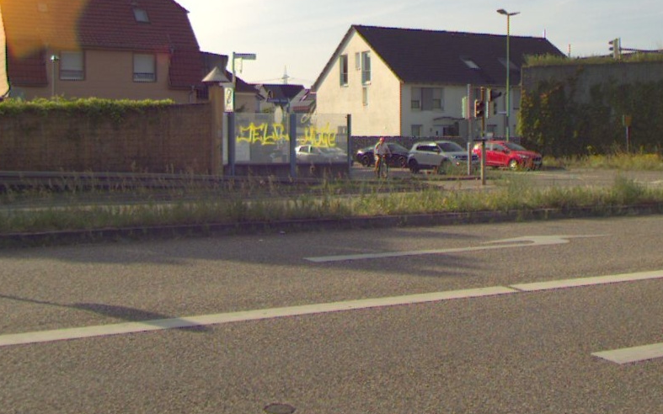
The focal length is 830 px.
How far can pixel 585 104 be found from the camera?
5480 centimetres

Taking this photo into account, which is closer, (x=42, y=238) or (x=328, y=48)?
(x=42, y=238)

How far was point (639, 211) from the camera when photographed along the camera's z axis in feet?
44.5

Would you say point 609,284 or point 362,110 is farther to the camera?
point 362,110

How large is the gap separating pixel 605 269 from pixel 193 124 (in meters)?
16.0

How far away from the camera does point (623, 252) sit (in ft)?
31.1

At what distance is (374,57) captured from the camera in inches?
2470

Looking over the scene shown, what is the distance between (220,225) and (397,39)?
5603 centimetres

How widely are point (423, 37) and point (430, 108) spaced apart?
23.4 ft

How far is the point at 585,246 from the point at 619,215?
11.1 feet

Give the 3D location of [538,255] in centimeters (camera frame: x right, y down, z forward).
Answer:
(215, 47, 893)

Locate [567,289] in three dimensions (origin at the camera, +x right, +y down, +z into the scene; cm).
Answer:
(201, 66, 737)

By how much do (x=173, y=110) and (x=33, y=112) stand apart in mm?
3748

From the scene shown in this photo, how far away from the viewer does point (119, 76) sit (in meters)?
42.6

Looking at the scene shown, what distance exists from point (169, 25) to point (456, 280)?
131ft

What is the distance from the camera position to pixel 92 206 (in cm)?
1029

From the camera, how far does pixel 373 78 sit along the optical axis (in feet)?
207

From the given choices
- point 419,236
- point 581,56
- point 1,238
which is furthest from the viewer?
point 581,56

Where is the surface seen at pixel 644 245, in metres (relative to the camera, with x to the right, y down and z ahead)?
(3.60, 0.40, 9.95)

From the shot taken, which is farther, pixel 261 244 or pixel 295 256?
pixel 261 244

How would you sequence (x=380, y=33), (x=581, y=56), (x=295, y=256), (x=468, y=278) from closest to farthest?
(x=468, y=278), (x=295, y=256), (x=581, y=56), (x=380, y=33)

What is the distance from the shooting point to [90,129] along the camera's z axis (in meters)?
21.2

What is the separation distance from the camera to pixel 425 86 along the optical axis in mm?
62120
